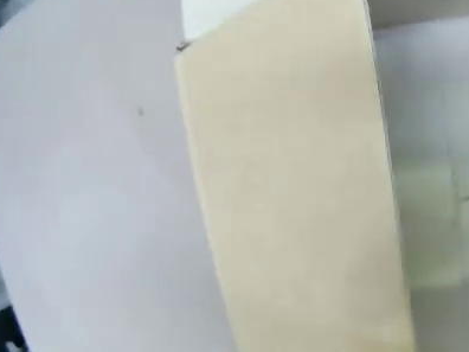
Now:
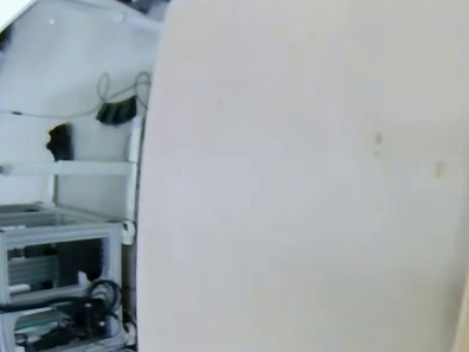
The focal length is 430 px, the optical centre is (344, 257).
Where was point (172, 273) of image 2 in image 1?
[41, 306]
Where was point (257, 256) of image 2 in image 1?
[93, 261]
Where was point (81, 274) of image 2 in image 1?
[9, 344]
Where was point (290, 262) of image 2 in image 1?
[117, 255]
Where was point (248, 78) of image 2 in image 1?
[35, 105]
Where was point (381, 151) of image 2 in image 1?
[149, 122]
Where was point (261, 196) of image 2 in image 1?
[75, 206]
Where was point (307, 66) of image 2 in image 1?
[73, 74]
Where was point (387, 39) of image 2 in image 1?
[127, 20]
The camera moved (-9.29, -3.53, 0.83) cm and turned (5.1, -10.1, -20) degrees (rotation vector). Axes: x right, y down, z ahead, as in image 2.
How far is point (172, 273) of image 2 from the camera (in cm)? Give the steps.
Same point in image 1: (41, 306)
Lens distortion: too large to triangulate
Depth by eye ≈ 49.1 cm
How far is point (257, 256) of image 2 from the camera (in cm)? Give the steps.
Same point in image 1: (93, 261)
Lens distortion: too large to triangulate
Depth by eye ≈ 42.3 cm
